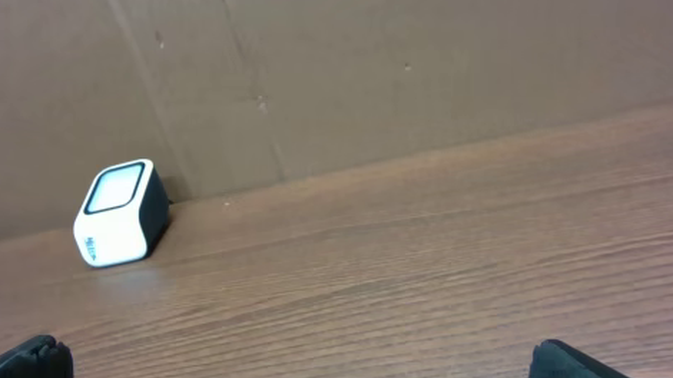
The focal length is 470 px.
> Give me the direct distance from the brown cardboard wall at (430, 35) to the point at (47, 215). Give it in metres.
Looks like 0.657 metres.
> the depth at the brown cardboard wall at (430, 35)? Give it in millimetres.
Somewhere near 556 millimetres.
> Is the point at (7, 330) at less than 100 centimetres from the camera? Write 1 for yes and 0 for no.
1
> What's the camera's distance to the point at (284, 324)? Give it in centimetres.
Around 38.7 centimetres.
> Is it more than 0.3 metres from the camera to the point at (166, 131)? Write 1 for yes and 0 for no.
1
